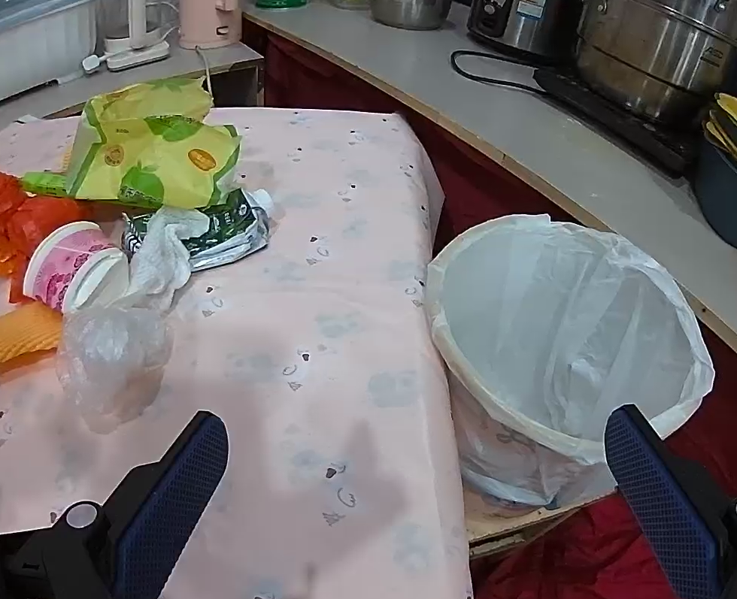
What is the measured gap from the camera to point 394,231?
42.9cm

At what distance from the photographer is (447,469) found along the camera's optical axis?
28.0 centimetres

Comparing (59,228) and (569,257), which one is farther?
(569,257)

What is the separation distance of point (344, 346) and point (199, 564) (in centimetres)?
18.2

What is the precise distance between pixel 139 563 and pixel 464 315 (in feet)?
1.388

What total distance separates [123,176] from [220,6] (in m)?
0.664

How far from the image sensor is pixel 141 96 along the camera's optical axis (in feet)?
1.166

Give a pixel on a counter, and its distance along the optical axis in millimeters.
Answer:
[492,97], 627 millimeters

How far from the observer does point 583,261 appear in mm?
443

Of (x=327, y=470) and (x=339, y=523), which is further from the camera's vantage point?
(x=327, y=470)

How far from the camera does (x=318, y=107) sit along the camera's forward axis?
92.7 centimetres

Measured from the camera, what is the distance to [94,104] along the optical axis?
32.5 cm

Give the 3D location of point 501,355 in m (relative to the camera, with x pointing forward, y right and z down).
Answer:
(0.551, 0.162, 0.069)

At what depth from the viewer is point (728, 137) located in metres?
0.402

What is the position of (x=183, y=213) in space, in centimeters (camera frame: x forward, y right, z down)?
(38.0, -16.3, -7.3)

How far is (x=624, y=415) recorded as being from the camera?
0.092 meters

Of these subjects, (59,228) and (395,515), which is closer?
(395,515)

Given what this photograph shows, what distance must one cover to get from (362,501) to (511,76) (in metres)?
0.726
